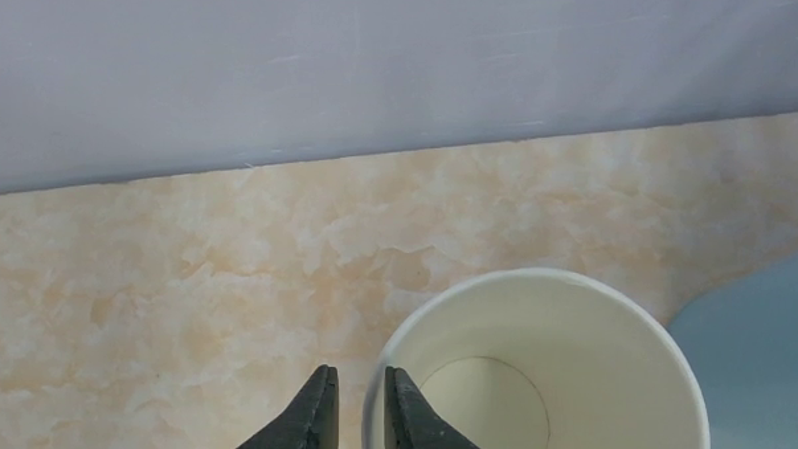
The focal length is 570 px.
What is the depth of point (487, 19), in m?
0.274
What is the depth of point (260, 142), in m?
0.370
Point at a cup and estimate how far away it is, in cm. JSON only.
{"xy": [547, 367], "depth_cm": 20.7}
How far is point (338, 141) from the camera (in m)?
0.371
